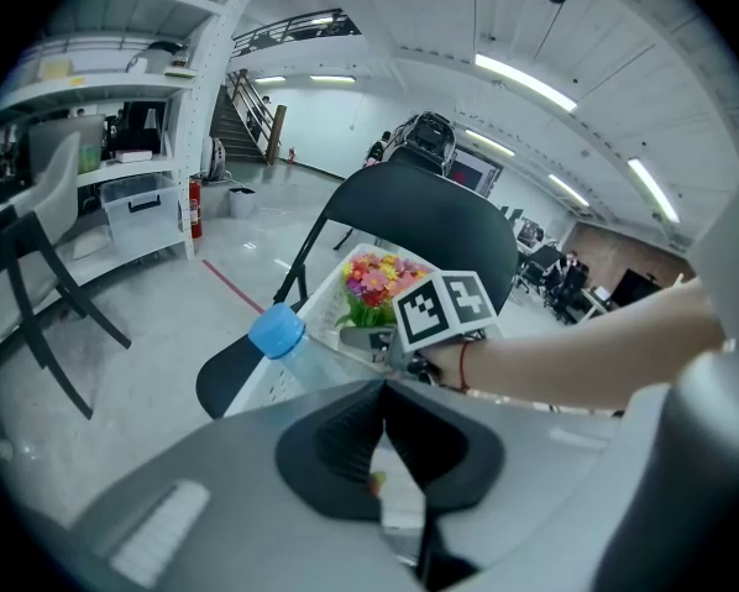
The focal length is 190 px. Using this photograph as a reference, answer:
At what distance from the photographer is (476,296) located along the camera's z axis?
0.171m

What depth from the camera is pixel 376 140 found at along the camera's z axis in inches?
126.82

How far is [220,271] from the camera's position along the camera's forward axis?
0.978 metres

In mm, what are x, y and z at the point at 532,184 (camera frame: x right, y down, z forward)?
(4630, -3176, 3710)

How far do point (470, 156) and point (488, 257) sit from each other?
6.650 meters

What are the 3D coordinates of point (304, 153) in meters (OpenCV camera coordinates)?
(-1.675, -3.542, 3.851)

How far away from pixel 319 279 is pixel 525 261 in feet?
9.414

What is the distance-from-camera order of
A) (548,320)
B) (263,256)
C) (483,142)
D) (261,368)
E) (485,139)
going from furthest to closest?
(483,142) → (485,139) → (548,320) → (263,256) → (261,368)

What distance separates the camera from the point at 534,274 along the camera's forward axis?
1.969 meters

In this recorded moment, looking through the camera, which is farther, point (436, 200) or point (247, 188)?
point (247, 188)

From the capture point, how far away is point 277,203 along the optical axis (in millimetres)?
2029

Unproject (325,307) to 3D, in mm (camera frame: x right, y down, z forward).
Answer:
(-52, 13, 220)

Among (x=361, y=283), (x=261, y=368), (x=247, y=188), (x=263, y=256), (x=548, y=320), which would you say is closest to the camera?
(x=261, y=368)

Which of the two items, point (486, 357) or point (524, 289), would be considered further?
point (524, 289)

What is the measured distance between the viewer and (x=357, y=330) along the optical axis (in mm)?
246

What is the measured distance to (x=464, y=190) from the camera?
0.331 meters

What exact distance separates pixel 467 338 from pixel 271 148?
4.554 metres

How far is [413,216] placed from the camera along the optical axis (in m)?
0.358

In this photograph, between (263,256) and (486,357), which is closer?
(486,357)

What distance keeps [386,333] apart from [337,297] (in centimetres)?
9.0

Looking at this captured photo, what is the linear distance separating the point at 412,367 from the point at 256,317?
0.893m

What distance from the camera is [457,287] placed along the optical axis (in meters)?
0.167

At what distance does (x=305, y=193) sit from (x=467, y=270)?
317.9 cm
